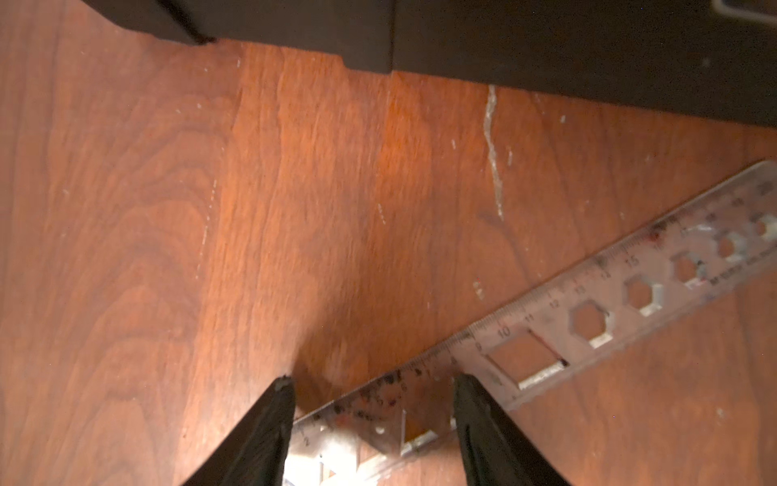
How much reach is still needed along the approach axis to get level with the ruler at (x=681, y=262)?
~2.0 centimeters

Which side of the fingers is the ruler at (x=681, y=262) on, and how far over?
right 10.5 centimeters

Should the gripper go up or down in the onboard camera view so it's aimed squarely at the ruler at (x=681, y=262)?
up

